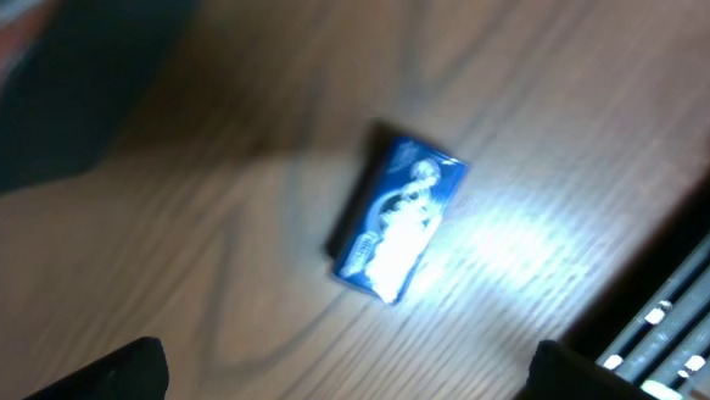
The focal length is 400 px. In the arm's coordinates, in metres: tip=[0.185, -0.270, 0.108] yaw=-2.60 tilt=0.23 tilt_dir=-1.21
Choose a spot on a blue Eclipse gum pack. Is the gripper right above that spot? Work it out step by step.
Blue Eclipse gum pack: at (423, 175)
Where the gripper would land: (332, 230)
Offset right in the image ≈ 0.041 m
Offset up in the image ≈ 0.034 m
Image right, in the arm's axes = (cos(yaw), sin(yaw)) = (cos(-2.60), sin(-2.60)) = (-0.857, -0.516)
Image up, in the arm's axes = (-sin(yaw), cos(yaw)) = (0.516, -0.857)
Move = offset right · image right + offset up · image up = 0.041 · (-0.857, -0.516) + 0.034 · (0.516, -0.857) = (-0.018, -0.050) m
Target = tip + move = (0.185, -0.270) + (-0.018, -0.050) = (0.167, -0.320) m
Distance to move = √((-0.018)² + (-0.050)²) = 0.053 m
Lined up (within 0.02 m)? 0.053 ≥ 0.02, so no
